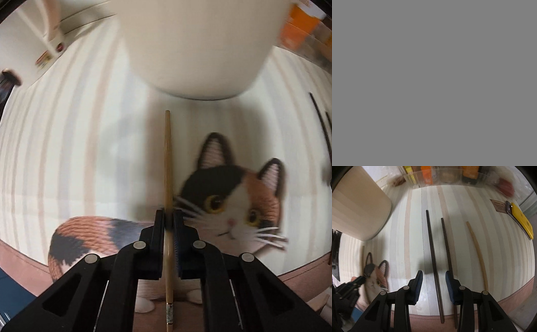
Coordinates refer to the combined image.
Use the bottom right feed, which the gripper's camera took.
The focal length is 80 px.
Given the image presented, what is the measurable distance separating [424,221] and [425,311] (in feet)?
0.597

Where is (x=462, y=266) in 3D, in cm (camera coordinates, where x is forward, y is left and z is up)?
(13.1, -5.0, -2.3)

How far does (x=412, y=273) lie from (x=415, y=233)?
0.076 metres

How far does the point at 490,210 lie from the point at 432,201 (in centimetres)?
14.6

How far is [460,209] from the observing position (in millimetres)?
145

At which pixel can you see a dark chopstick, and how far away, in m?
[433, 258], 0.139 m

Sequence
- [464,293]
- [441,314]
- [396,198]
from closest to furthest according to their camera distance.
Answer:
[464,293] < [441,314] < [396,198]

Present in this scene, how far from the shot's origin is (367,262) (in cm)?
15.4

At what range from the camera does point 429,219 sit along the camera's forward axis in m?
0.149

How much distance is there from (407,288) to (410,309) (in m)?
0.104

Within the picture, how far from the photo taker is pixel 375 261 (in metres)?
0.151

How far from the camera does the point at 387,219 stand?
162 millimetres

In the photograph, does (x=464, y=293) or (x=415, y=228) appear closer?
(x=464, y=293)

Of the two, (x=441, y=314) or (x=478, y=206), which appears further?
(x=478, y=206)

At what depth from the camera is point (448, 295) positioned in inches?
4.99

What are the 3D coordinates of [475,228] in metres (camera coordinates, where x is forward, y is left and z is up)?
(0.137, -0.082, 0.048)

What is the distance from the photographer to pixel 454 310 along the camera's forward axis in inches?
4.72

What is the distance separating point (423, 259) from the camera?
0.458 ft
